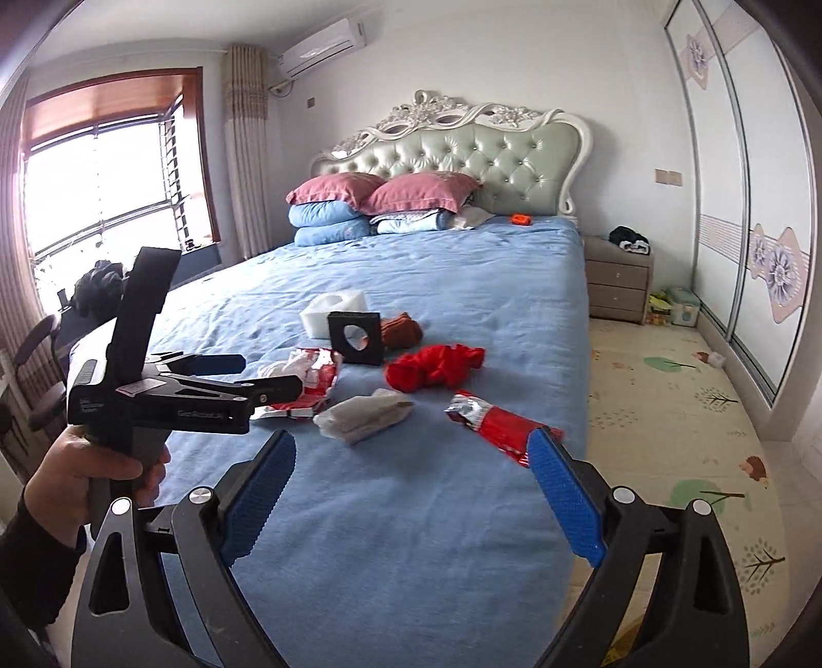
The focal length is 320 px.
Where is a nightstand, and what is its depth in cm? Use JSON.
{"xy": [619, 285], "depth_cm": 141.8}
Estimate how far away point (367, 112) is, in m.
1.92
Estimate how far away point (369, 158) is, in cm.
202.1
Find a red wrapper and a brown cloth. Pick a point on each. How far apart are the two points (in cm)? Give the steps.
Red wrapper: pixel (493, 424), depth ≈ 24.6 cm
Brown cloth: pixel (403, 329), depth ≈ 40.9 cm
Offset in the image plane ≈ 11.4 cm
Depth offset = 40.9 - 24.6 = 16.3 cm
Straight-line distance = √(offset in the image plane² + depth offset²) = √(11.4² + 16.3²) = 19.9 cm
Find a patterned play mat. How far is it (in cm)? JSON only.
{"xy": [668, 411], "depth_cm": 84.2}
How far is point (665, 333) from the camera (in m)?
1.32
